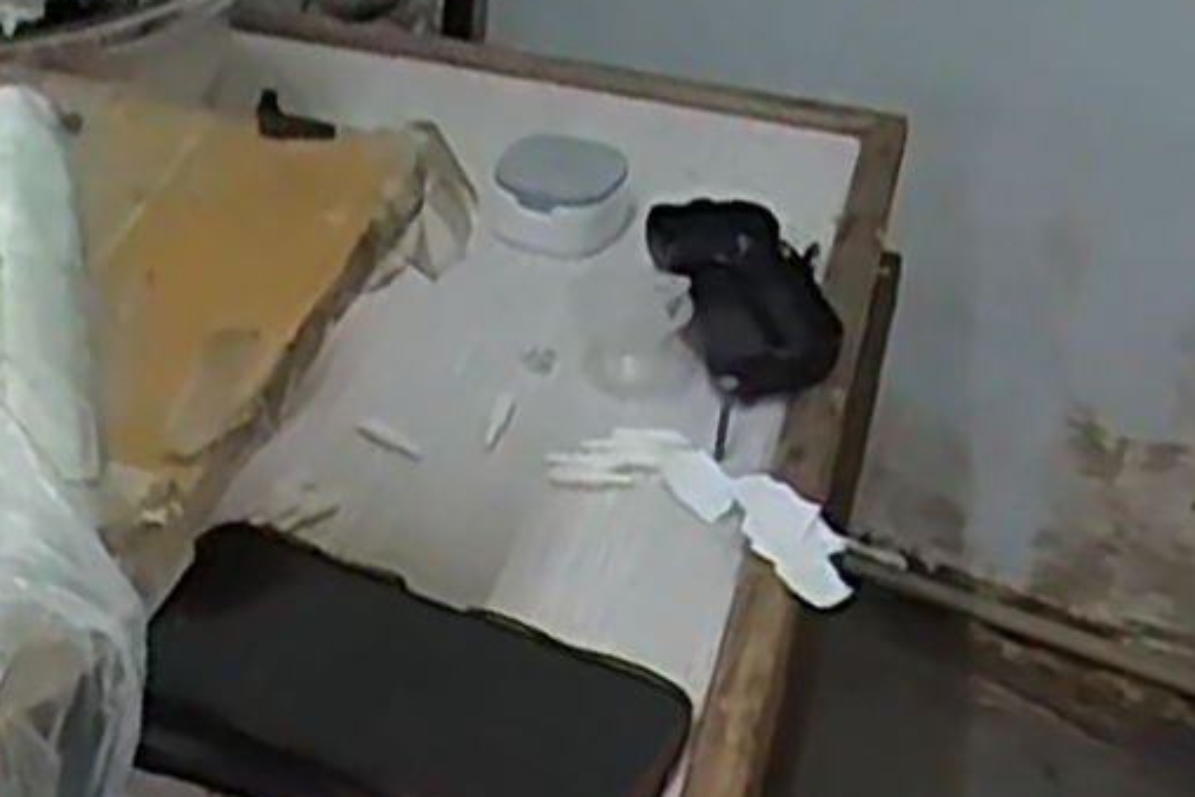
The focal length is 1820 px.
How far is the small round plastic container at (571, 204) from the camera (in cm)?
74.7
